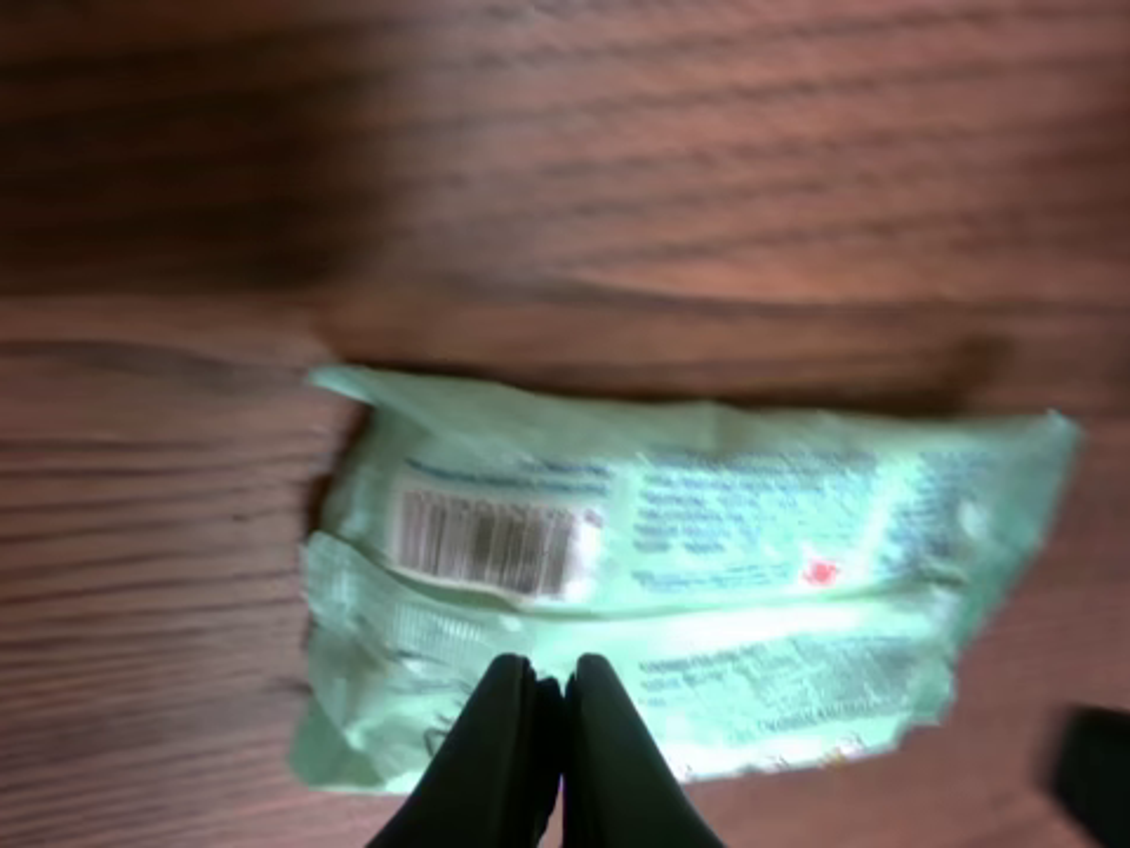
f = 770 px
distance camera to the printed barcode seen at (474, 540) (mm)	107
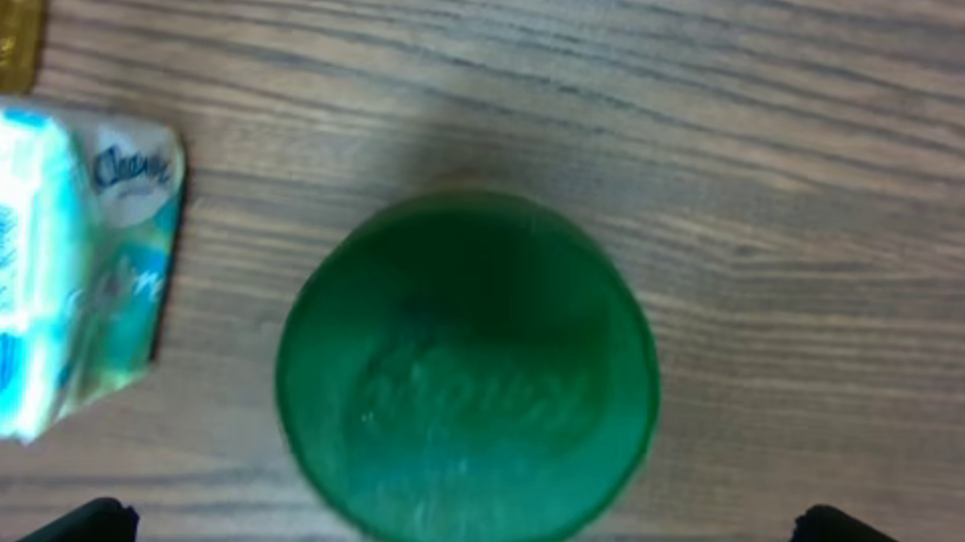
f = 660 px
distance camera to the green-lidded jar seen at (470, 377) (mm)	111
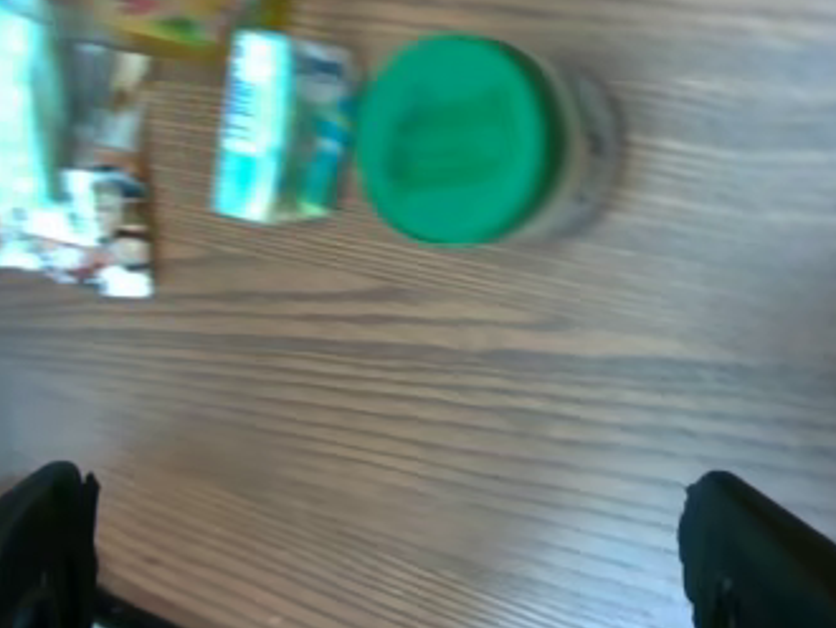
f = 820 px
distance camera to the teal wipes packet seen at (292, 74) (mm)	325
